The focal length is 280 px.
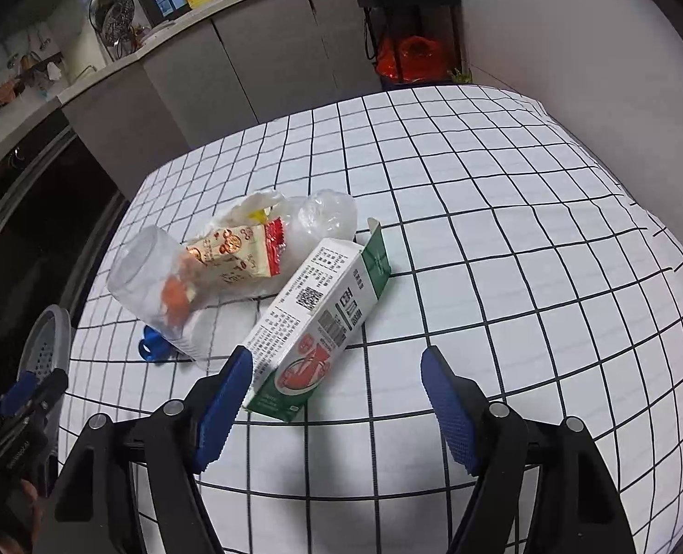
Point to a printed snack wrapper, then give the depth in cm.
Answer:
(234, 256), 16.6 cm

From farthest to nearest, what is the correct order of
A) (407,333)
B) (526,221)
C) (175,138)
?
(175,138)
(526,221)
(407,333)

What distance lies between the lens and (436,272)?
0.618ft

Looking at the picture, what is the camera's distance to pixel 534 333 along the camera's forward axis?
14.6cm

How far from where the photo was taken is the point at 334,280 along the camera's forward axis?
14.3 cm

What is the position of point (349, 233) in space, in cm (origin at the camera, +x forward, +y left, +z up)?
(17.3, -0.5, 2.7)

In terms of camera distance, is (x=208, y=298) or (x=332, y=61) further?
(x=332, y=61)

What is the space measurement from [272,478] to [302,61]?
1170 millimetres

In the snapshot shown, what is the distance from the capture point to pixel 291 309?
14.1 cm

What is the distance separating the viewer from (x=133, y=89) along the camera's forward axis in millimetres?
671

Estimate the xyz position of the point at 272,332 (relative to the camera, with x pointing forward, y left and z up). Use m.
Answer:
(0.137, 0.034, -0.027)

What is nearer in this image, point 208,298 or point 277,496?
point 277,496

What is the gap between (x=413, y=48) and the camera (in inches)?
21.68

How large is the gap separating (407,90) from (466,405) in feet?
1.440

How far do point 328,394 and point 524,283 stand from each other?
0.149m

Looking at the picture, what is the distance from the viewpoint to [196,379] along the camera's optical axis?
18.4 cm

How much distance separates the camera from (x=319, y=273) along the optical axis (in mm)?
148

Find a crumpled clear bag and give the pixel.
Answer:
[328, 213]

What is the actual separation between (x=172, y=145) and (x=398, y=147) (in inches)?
42.95
